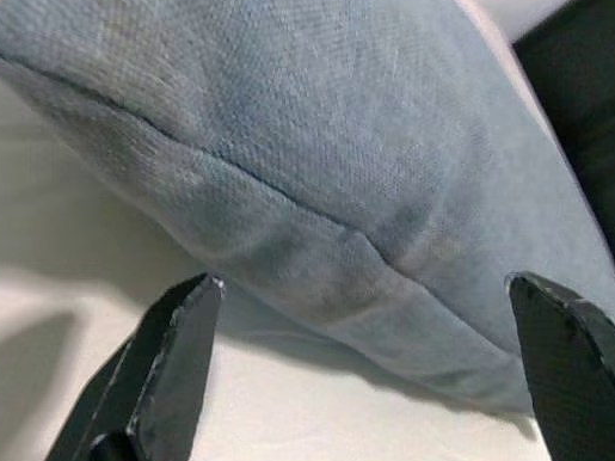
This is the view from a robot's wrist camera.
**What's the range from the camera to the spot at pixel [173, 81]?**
approx. 0.088 m

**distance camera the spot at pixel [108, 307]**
approx. 0.169 m

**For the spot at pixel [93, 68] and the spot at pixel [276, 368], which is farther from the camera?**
the spot at pixel [276, 368]

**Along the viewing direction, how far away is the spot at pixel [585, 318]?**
approx. 0.082 m

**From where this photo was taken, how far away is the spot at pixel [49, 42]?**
approx. 0.080 m

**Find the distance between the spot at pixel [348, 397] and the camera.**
approx. 0.231 m

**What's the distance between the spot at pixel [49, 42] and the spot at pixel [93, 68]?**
approx. 0.007 m

